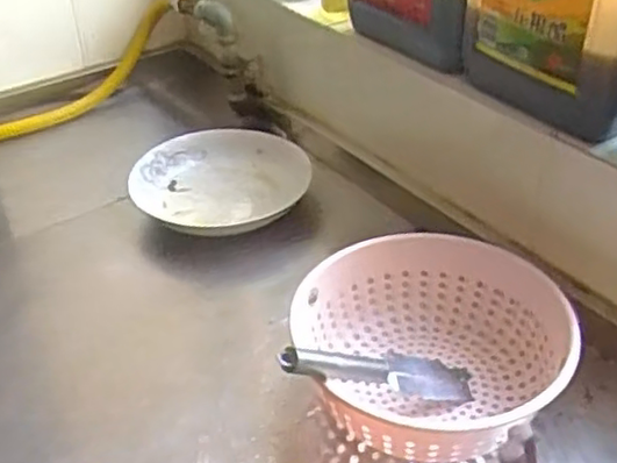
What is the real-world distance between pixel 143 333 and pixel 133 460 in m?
0.14

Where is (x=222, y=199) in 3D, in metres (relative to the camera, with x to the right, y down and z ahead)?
(-0.095, -0.035, 0.854)

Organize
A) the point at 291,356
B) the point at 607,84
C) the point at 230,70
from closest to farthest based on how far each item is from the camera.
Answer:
the point at 291,356 < the point at 607,84 < the point at 230,70

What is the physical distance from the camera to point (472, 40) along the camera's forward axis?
687 millimetres

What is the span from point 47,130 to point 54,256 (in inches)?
10.82

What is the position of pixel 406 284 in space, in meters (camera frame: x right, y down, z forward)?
(0.086, 0.046, 0.681)

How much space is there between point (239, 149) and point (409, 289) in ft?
1.07

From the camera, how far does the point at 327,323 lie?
25.34 inches

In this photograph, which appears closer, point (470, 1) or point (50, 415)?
point (50, 415)

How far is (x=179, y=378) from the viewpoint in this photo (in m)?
0.64

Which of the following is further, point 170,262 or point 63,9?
point 63,9

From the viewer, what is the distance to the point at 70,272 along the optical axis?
0.76 metres

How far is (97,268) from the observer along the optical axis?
77.0 centimetres

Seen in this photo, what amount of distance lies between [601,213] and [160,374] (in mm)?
439

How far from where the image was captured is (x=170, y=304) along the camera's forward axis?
0.72 meters

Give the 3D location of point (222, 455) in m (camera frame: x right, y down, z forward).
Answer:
(-0.064, 0.167, 0.577)

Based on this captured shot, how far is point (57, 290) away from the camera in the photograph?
738mm

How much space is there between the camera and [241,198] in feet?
2.79

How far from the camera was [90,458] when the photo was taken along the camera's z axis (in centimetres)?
56.9

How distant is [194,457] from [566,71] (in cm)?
41.0

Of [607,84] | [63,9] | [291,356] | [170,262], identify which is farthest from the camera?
[63,9]

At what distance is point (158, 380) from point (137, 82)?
0.58 metres
